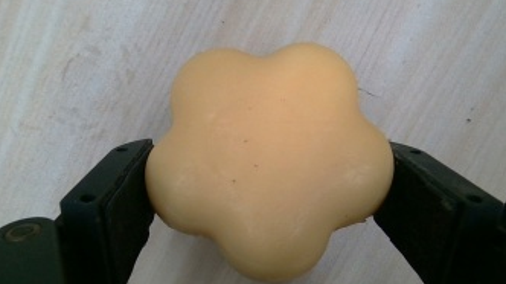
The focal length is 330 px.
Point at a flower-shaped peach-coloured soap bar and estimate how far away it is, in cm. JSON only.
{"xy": [269, 170], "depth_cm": 7.5}
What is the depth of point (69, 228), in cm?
6.9
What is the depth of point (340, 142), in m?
0.079
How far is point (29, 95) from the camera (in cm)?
12.4
